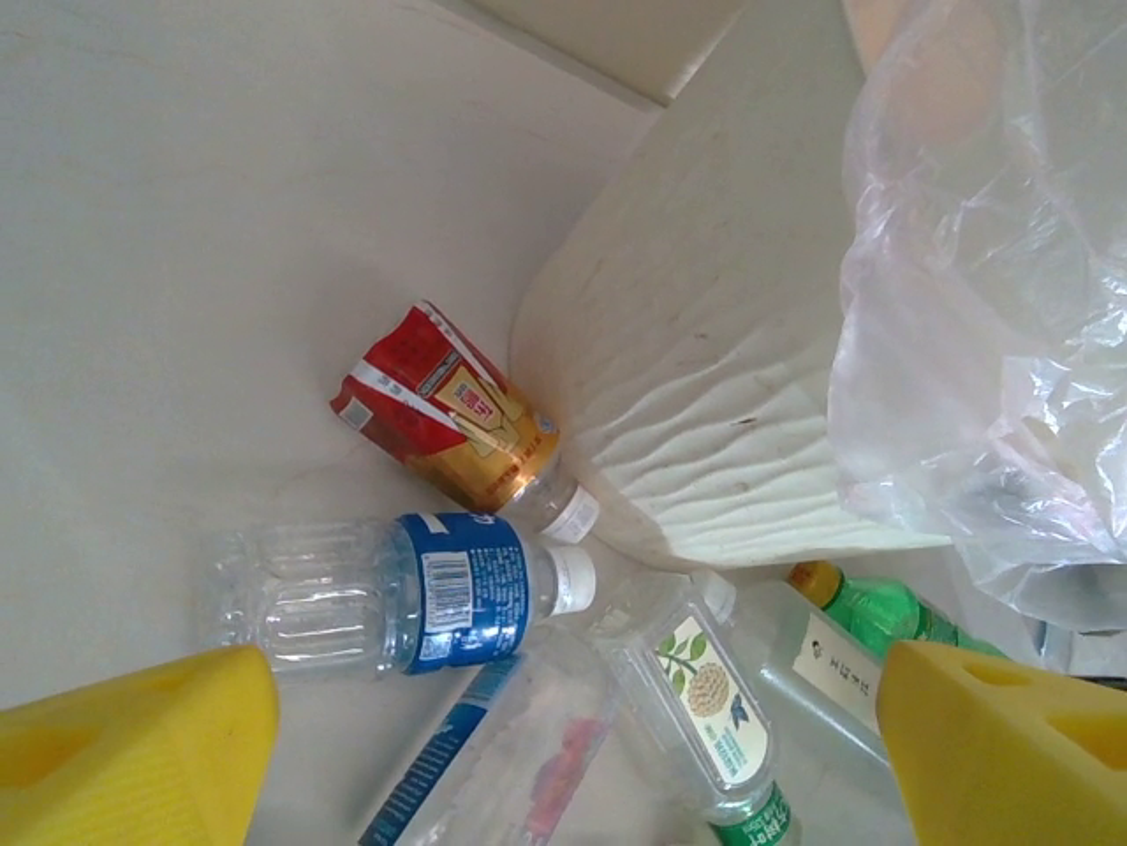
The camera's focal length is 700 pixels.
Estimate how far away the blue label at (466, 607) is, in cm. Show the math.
Real size ≈ 6.0 cm
Edge pixels: (463, 514), (468, 664)
Size in the image = √((468 - 463)² + (664 - 514)²) = 150 px
Distance from the camera = focal length · real size / size in the image = 700 · 6.0 / 150 = 28.0 cm
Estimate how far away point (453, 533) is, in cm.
28.1
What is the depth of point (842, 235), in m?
0.186
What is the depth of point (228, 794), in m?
0.083
